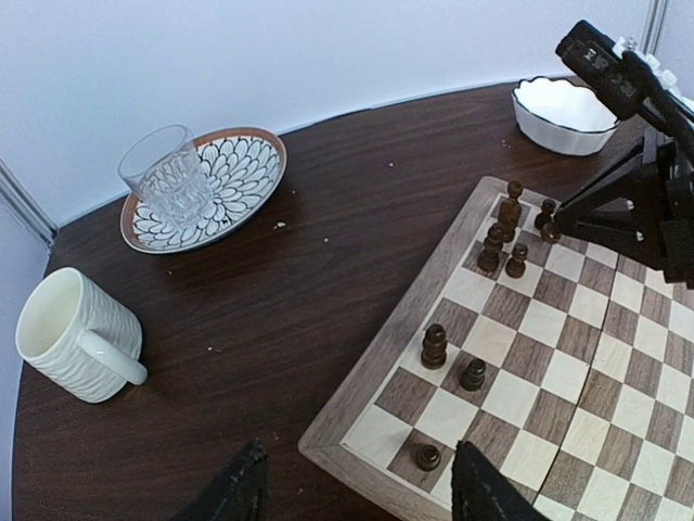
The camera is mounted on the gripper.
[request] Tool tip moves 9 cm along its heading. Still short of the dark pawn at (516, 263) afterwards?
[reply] Yes
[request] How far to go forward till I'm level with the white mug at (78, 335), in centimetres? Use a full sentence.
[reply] The approach-axis offset between the TCP and the white mug at (78, 335) is 11.5 cm.
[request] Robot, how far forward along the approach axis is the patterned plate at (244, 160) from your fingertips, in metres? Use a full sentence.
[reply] The forward distance from the fingertips along the approach axis to the patterned plate at (244, 160) is 0.374 m.
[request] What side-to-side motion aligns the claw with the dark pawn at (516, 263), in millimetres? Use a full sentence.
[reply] Measured left/right from the fingertips, the dark pawn at (516, 263) sits 113 mm right.
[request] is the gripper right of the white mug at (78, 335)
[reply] Yes
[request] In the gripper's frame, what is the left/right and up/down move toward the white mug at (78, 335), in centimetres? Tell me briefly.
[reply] Go 21.5 cm left and 4.9 cm down.
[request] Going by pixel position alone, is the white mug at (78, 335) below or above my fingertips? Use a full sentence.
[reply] In the picture, the white mug at (78, 335) is above the fingertips.
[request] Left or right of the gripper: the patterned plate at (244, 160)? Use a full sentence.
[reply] To reach the patterned plate at (244, 160), the hand has to go left.
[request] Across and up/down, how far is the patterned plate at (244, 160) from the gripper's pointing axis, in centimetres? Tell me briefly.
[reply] Move the gripper 14.4 cm left and 3.8 cm up.
